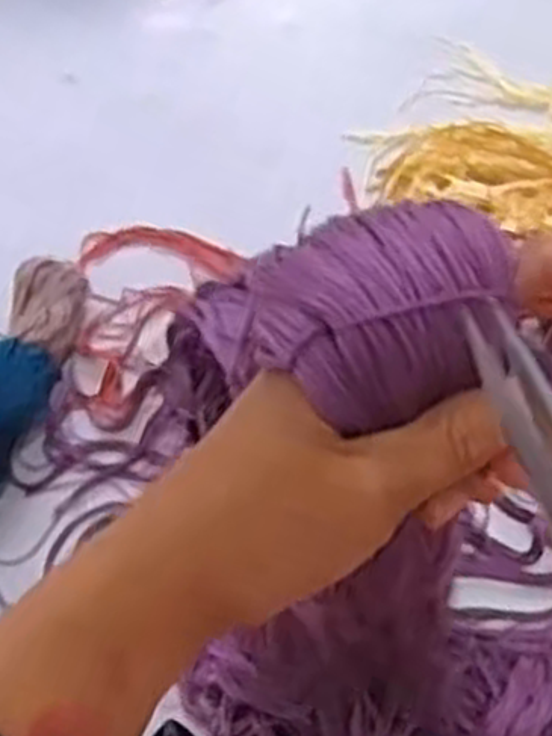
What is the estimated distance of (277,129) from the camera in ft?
2.605

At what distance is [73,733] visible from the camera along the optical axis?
31.1cm

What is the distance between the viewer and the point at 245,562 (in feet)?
1.006

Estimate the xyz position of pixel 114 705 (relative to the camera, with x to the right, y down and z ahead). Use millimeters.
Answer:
(-43, 90, 314)

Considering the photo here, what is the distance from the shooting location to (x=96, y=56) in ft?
2.713

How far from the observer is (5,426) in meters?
0.692

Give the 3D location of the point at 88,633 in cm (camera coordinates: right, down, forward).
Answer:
(-4.9, 7.0, 30.8)

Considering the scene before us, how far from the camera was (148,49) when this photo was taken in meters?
0.827

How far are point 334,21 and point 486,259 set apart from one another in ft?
1.784

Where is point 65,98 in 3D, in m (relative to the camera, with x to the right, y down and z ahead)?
(-0.145, -0.188, 0.816)

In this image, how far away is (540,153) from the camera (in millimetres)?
750

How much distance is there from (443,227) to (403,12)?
54.6cm

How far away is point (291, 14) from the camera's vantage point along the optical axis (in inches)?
32.01

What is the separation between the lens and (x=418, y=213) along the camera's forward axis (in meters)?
0.320
